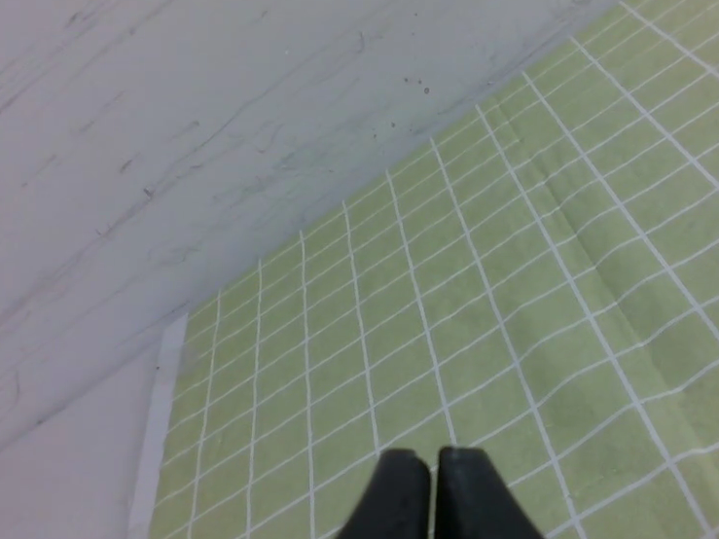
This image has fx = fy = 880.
What depth does the camera see the surface at column 287, row 504 at? ~20.1 in
Calculate the distance from the surface at column 384, row 429 to the surface at column 556, row 291. ~5.0 in
Say the depth of the surface at column 307, row 47. ~27.6 in
how far away is the surface at column 682, row 505 from the camera in this shot ~13.5 in
dist the surface at column 379, row 432 to the surface at column 287, row 504? ~2.7 in
Quick check: how far is the surface at column 54, row 76 from the surface at column 682, row 505? ~21.7 in
